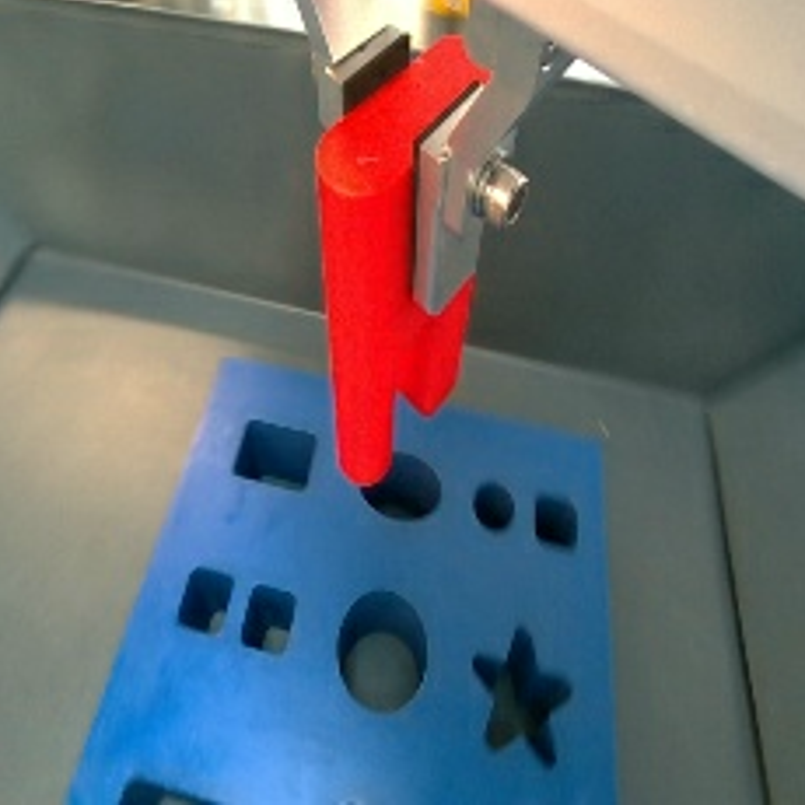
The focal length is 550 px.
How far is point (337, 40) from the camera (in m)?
0.12
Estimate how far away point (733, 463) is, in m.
0.36
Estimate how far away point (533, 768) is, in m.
0.24
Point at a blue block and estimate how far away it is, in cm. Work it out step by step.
Pixel: (295, 635)
Opposite edges: (145, 582), (607, 582)
Size in the image = 607 - 145 = 462 px
Actual size ≈ 23.4 cm
Distance from the camera = focal length × actual size / size in the image = 550 × 23.4 / 462 = 27.9 cm
